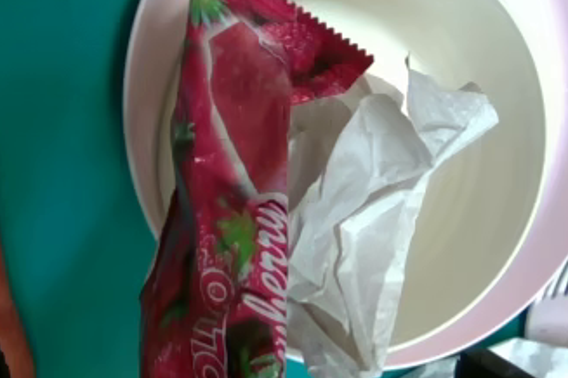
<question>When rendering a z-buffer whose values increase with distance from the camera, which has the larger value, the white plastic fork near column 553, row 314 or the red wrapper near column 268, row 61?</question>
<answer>the white plastic fork</answer>
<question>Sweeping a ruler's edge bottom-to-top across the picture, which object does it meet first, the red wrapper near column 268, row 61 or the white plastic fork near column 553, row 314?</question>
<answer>the white plastic fork</answer>
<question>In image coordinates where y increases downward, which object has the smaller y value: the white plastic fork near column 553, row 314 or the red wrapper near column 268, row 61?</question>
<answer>the red wrapper</answer>
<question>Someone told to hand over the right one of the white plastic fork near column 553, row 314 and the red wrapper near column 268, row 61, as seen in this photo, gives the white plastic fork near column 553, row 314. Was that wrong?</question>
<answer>no</answer>
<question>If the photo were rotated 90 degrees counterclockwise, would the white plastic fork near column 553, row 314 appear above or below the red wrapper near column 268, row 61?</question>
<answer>above</answer>
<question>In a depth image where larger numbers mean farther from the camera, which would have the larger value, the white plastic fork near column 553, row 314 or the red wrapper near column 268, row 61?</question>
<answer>the white plastic fork</answer>
